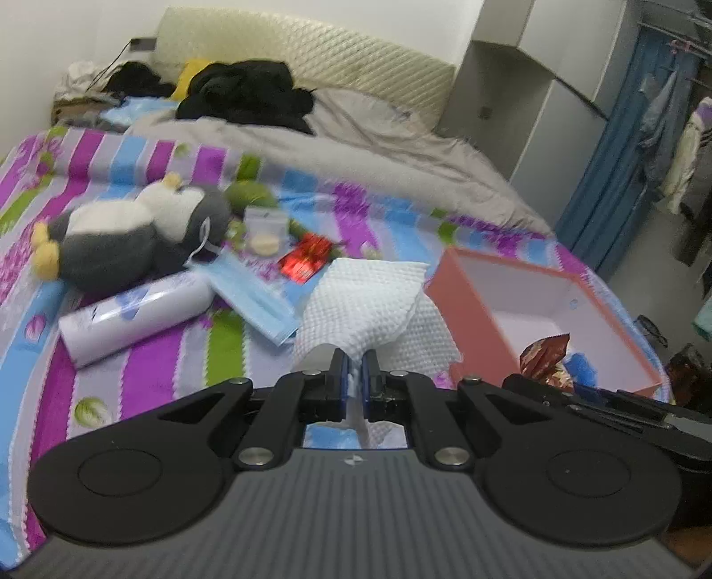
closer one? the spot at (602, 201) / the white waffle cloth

The white waffle cloth, it seems.

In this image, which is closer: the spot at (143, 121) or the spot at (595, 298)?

The spot at (595, 298) is closer.

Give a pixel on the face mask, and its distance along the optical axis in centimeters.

(249, 294), 42.0 cm

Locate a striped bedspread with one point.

(147, 370)

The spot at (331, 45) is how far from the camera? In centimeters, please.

The camera is 157.9 cm from the spot at (331, 45).

